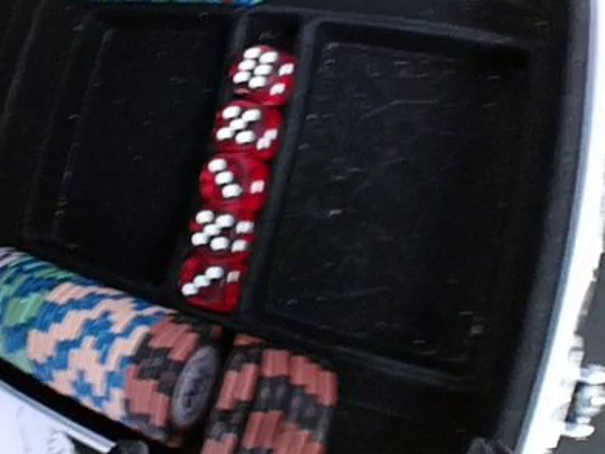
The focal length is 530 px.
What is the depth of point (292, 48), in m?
0.168
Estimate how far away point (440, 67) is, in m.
0.161
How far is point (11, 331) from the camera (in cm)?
15.2
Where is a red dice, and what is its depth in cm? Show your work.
Location: (235, 203)
Opposite edges: (202, 180), (266, 189)
Size in pixels = √((266 - 202)² + (189 - 180)²) = 65 px
Real size ≈ 2.0 cm
Distance = focal length × real size / size in pixels = 530 × 2.0 / 65 = 16.3 cm
